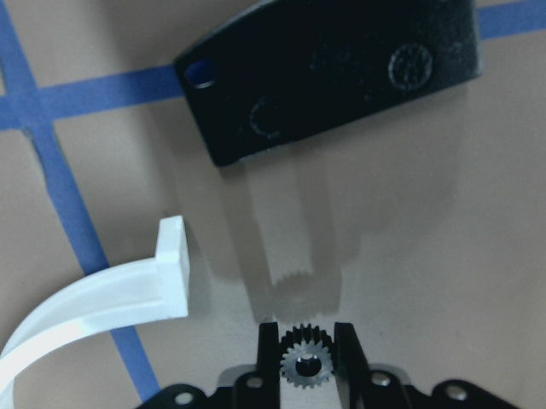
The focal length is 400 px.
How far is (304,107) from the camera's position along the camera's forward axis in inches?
4.72

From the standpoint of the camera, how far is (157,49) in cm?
11.7

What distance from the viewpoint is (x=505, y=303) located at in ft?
0.58

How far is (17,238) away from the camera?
0.14 meters

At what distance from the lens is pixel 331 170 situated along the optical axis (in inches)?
5.54

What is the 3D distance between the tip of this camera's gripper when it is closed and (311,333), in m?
0.02

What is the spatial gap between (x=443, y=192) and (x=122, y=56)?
0.12m

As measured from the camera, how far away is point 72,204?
0.437ft

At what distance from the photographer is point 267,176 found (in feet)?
0.45

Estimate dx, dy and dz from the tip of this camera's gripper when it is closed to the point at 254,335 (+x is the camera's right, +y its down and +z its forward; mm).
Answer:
(-21, -3, 6)

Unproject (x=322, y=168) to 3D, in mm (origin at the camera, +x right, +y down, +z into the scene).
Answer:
(17, -13, 140)

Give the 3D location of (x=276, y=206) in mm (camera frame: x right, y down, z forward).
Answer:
(1, 0, 144)

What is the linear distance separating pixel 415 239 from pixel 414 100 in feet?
0.19

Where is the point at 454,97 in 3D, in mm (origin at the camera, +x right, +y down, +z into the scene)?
(61, -37, 135)

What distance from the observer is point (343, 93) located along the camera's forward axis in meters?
0.12

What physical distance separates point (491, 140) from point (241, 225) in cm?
9.6

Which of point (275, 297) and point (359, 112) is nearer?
point (359, 112)

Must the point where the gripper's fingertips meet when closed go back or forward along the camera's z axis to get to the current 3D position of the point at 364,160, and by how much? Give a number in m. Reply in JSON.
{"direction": "back", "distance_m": 0.020}

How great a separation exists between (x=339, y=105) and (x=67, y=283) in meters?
0.12

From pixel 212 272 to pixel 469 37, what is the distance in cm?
11.6

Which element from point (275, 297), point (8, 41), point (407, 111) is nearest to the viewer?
point (8, 41)

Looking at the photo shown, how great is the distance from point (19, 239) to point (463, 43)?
0.16 meters

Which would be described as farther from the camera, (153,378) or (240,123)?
(153,378)

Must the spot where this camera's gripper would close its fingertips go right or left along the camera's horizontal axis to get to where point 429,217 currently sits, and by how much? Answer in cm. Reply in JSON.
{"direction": "right", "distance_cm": 4.8}

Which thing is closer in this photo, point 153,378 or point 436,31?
point 436,31

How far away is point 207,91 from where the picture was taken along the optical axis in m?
0.11

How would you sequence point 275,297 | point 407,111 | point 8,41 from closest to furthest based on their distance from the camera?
point 8,41 → point 407,111 → point 275,297
